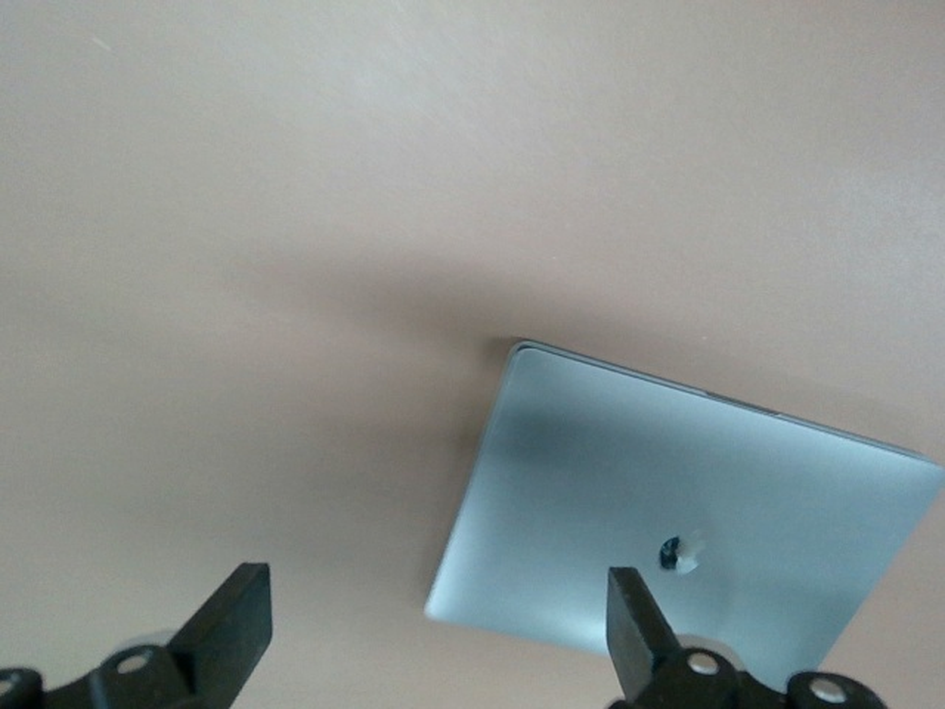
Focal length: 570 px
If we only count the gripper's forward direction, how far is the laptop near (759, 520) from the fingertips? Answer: approximately 22.1 cm
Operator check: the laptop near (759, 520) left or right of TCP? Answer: right
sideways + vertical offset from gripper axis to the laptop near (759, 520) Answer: 20.4 cm right / 6.7 cm down
